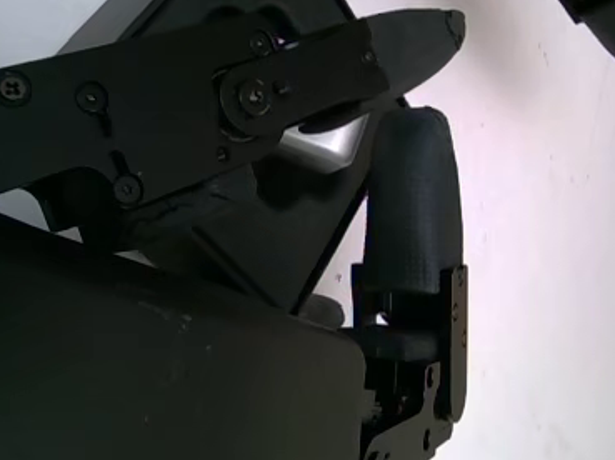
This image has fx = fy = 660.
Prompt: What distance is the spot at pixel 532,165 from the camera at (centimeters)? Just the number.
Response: 38.9

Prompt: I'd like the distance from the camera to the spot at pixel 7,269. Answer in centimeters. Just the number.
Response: 5.5

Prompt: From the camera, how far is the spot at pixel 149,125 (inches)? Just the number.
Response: 3.3

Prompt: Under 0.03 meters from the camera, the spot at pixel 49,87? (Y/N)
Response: N.

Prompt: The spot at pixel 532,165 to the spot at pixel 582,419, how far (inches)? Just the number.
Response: 8.3

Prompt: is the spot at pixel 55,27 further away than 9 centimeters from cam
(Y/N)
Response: Y.

